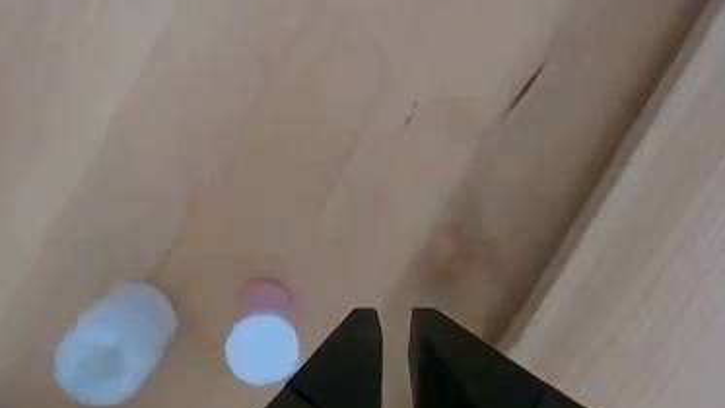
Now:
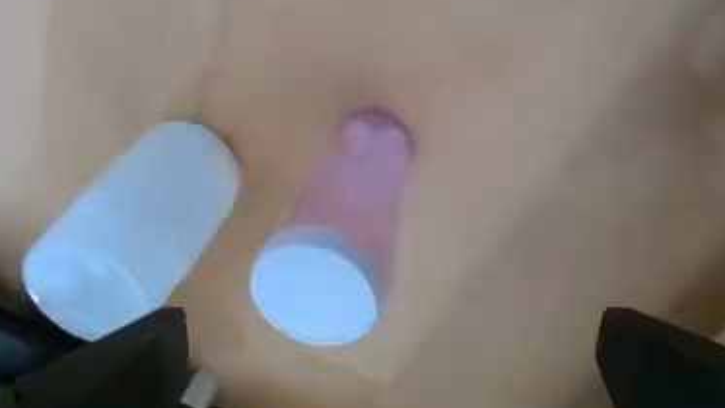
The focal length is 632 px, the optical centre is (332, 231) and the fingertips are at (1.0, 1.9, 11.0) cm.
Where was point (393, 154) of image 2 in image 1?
[282, 300]
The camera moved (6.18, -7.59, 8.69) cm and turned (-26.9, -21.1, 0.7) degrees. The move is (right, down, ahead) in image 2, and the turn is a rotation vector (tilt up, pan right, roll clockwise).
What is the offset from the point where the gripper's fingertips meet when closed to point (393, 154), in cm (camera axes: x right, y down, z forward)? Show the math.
Match in image 1: (282, 300)
Lens distortion: small
Without the rotation = (282, 300) rotated by (26.9, 21.1, -0.7) degrees = (528, -16)
Parallax in y = -16 - 154 = -170 px
Pixels from centre = -16 - 231 = -247 px
Depth = (focal length × move down - pixels from centre × move ahead) / parallax = (632 × (-7.59) - (-247) × 8.69) / (-170) = (-4796.88 - (-2146.43)) / (-170) = -2650.45 / (-170) = 15.6 cm
Right of the camera = (x - centre x) × depth / focal length = (393 - 332) × 15.6 / 632 = 1.5 cm
Down from the camera = (y - centre y) × depth / focal length = (154 - 231) × 15.6 / 632 = -1.9 cm
Offset = (right, down, depth) - fingertips = (1.5, -1.9, 15.6) - (1.0, 1.9, 11.0) = (0.5, -3.8, 4.6) cm
Is that point where the fingertips would close? no
